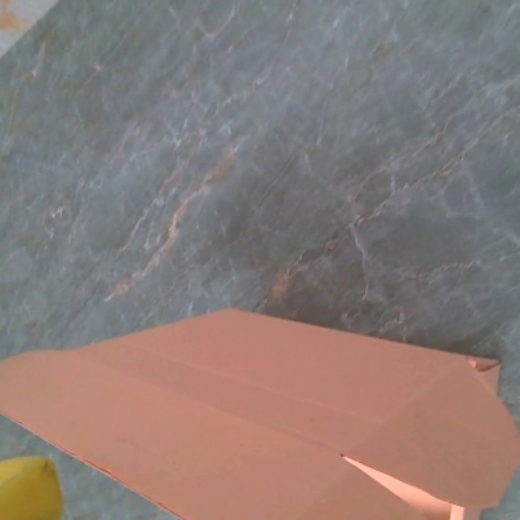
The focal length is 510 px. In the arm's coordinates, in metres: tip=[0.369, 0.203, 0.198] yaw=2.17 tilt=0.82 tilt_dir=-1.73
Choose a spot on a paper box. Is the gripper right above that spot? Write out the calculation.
Paper box: pixel (340, 456)
Going straight down, the gripper lands at: (493, 402)
Error right in the image ≈ -0.021 m
Error up in the image ≈ -0.008 m
Image right, in the arm's axes = (cos(yaw), sin(yaw)) = (cos(2.17), sin(2.17)) = (-0.564, 0.826)
Image up, in the arm's axes = (-sin(yaw), cos(yaw)) = (-0.826, -0.564)
Move = error right * image right + error up * image up = -0.021 * (-0.564, 0.826) + (-0.008) * (-0.826, -0.564) = (0.018, -0.013) m
New position = tip + move = (0.369, 0.203) + (0.018, -0.013) = (0.387, 0.190) m
Distance to move = sqrt(0.018^2 + (-0.013)^2) = 0.022 m
Lined up (within 0.02 m)? 0.022 >= 0.02, so no
